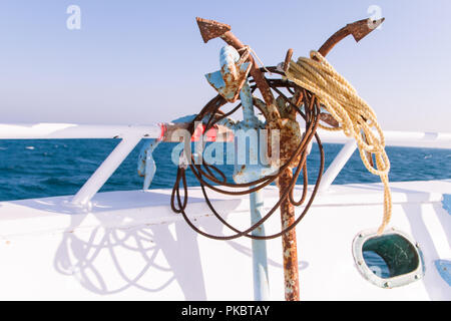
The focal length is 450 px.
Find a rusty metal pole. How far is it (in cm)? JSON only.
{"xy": [289, 241], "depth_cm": 152.7}
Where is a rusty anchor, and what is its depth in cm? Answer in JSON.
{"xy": [279, 120], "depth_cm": 144.6}
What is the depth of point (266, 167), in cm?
146.7
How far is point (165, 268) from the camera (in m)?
1.703
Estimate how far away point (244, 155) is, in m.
1.476
